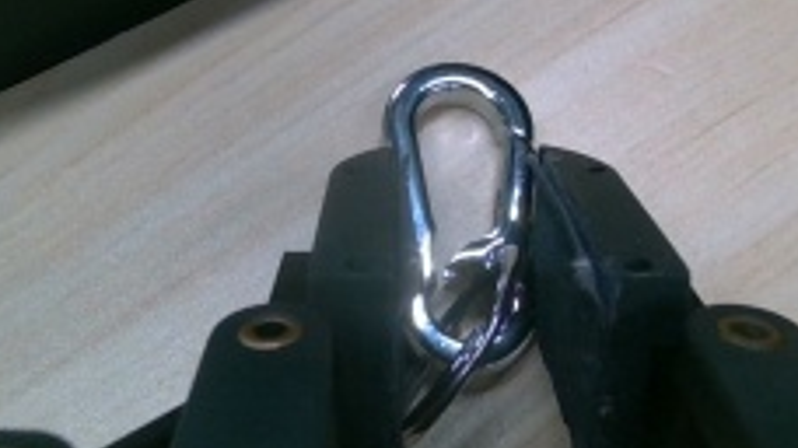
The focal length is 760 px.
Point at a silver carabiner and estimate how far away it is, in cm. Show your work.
Pixel: (481, 274)
Endpoints: (458, 64), (458, 386)
Apparent span = 386 - 64 = 322 px
True span ≈ 4.4 cm
Depth = focal length * true span / apparent span = 760 * 4.4 / 322 = 10.4 cm
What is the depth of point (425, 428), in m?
0.099
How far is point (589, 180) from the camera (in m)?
0.091
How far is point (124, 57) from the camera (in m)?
0.129
